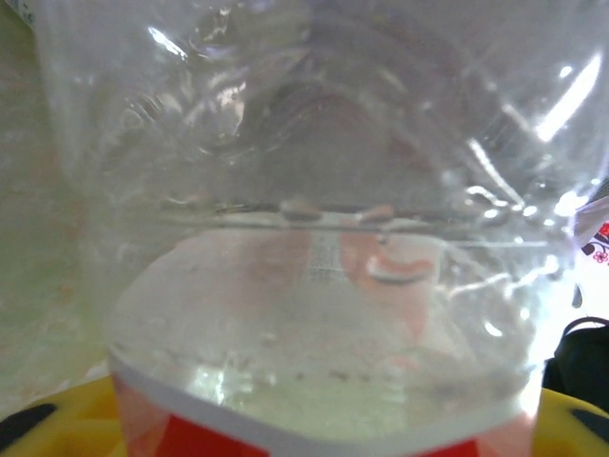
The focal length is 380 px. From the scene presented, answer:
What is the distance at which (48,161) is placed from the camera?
295 millimetres

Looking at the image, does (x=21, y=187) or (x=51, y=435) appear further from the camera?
(x=21, y=187)

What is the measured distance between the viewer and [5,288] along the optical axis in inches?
9.52

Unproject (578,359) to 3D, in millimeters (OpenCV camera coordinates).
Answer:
(261, 125, 353)

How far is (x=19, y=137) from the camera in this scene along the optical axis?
0.958 feet

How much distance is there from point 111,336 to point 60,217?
10.2 cm

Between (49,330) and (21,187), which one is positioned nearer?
(49,330)

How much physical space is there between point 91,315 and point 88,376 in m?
0.041

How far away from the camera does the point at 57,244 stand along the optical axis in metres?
0.270

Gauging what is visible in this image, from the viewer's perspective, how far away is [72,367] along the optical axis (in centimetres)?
24.0

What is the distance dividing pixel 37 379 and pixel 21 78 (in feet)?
0.820

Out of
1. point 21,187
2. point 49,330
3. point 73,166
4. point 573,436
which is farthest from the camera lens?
point 73,166

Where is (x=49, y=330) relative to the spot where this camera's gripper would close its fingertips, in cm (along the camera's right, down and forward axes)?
(-16.8, 3.8, 14.8)

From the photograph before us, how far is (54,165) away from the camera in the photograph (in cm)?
29.6

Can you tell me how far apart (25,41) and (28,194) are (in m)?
0.163

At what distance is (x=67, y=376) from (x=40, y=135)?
0.193 m

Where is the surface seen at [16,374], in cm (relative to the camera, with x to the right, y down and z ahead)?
(-17.5, 8.9, 22.5)

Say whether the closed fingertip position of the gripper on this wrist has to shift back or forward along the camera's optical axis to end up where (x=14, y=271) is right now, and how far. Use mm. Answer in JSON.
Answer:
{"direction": "forward", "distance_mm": 153}

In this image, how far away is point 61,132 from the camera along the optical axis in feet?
1.022

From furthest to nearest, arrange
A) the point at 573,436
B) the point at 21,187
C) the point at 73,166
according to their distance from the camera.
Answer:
1. the point at 73,166
2. the point at 21,187
3. the point at 573,436

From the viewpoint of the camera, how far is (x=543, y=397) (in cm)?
6.7

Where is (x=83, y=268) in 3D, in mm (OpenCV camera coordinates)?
(-162, 30, 271)

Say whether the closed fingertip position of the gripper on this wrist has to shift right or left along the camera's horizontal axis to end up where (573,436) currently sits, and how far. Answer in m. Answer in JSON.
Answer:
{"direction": "right", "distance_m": 0.040}

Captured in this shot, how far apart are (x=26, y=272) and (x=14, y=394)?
0.077 metres

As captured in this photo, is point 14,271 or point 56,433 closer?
point 56,433

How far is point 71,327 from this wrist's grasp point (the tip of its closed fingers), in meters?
0.225

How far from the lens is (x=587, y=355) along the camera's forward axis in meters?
0.348
